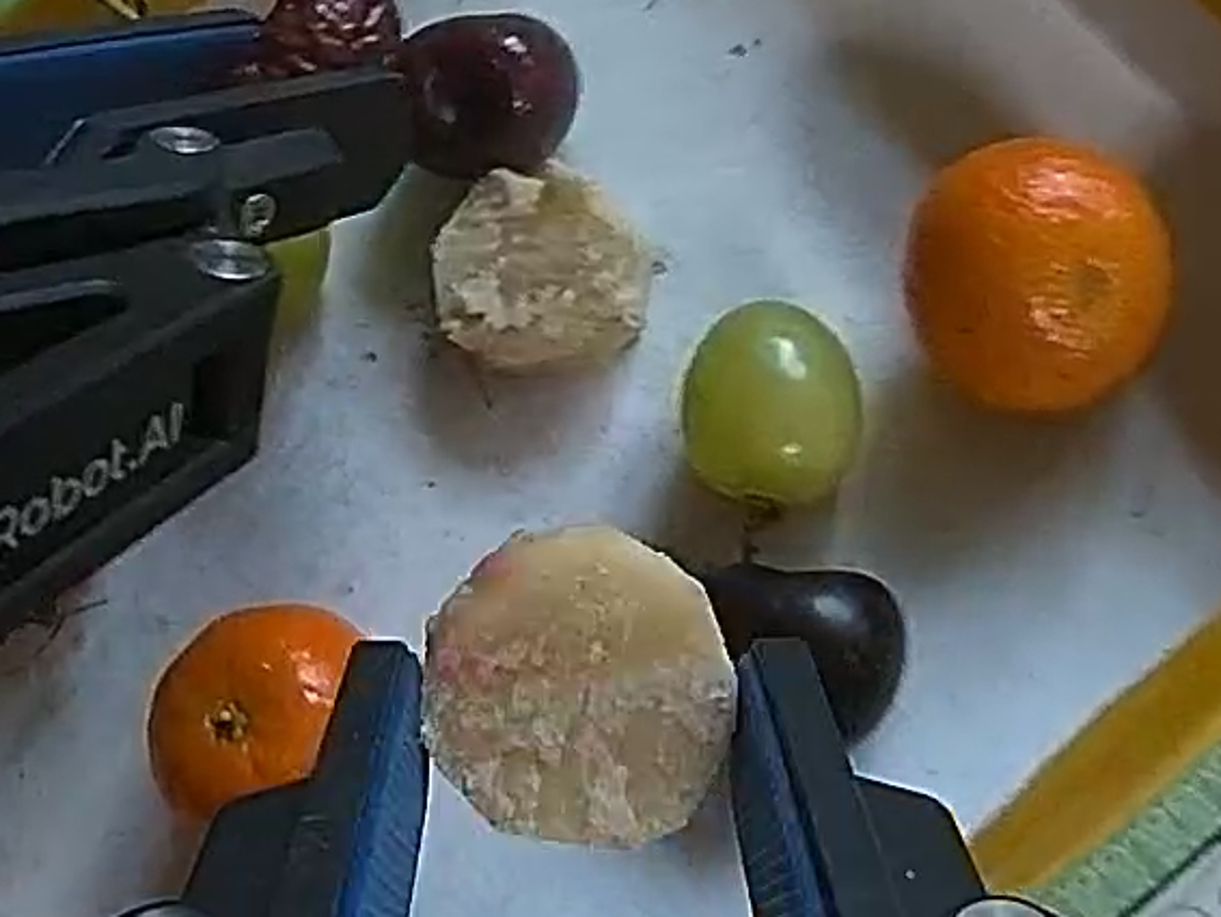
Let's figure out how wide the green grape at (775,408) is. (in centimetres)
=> Around 2.4 centimetres.
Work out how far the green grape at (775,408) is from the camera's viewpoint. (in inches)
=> Around 6.6 inches.
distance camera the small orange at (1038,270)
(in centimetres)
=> Around 15.4 centimetres.
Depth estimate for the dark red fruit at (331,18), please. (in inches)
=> Around 6.8 inches.
